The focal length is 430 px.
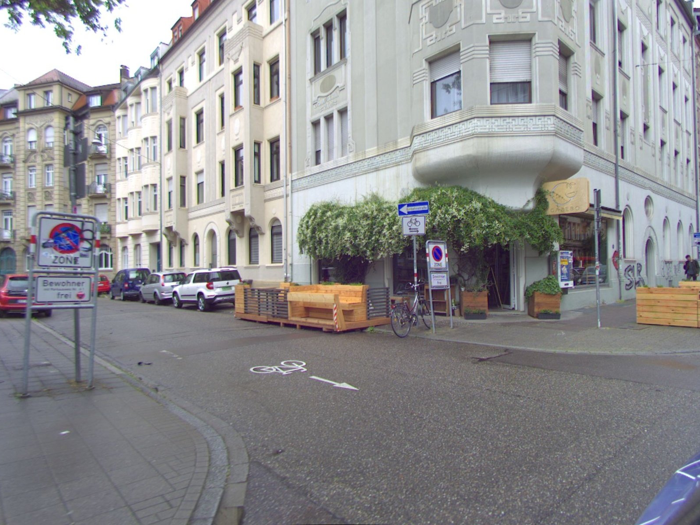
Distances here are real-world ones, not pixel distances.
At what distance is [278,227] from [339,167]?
5041 mm

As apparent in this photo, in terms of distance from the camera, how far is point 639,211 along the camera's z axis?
1855cm

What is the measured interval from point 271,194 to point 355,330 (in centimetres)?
1104

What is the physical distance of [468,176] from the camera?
39.6 ft

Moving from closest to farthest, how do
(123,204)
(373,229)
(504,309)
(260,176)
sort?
(504,309) → (373,229) → (260,176) → (123,204)

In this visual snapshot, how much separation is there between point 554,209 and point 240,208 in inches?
554

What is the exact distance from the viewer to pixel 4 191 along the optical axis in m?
44.2

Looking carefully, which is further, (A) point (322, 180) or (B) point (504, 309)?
(A) point (322, 180)

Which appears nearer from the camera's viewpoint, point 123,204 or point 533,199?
point 533,199

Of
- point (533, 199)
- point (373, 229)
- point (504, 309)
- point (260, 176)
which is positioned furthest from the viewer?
point (260, 176)

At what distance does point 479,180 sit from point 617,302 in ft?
25.9

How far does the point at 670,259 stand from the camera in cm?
2149

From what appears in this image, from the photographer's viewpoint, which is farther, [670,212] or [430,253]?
[670,212]

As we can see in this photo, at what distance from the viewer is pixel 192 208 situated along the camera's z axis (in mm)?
26890

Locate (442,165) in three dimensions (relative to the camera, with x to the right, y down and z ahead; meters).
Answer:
(2.58, -2.63, 12.20)

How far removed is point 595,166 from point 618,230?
10.1 feet

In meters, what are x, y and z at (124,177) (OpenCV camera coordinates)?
(-19.79, -7.12, 37.58)

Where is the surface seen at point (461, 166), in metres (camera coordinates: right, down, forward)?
(3.03, -2.50, 11.86)

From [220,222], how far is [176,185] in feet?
17.8

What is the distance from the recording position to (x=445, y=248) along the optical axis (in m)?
13.0

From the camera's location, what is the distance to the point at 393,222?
42.9 ft

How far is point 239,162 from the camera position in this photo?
21759mm

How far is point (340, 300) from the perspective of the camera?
10.5 m
